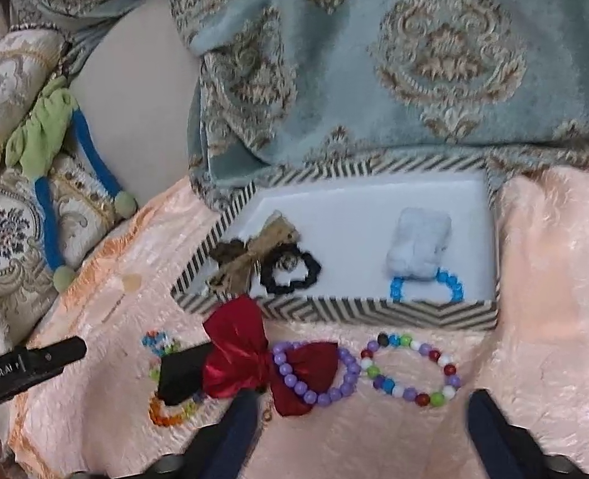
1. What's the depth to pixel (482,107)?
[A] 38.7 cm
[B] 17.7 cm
A
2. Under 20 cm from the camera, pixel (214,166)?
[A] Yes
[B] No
B
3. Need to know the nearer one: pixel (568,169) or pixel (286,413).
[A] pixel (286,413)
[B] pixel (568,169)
A
